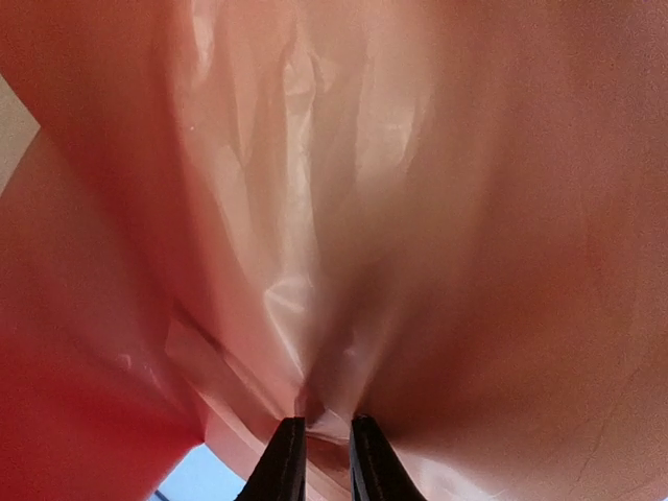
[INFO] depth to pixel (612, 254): 63 mm
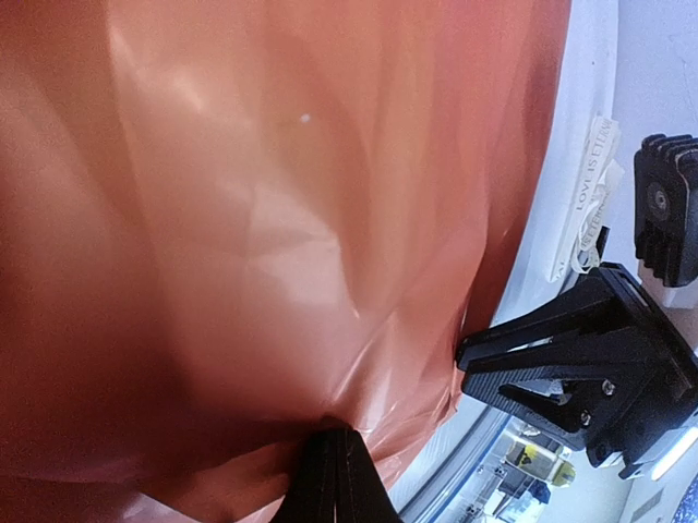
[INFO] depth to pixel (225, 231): 60 mm
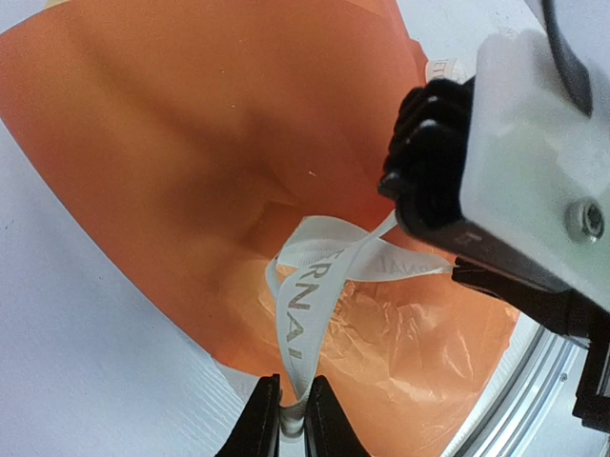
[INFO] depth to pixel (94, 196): 151 mm
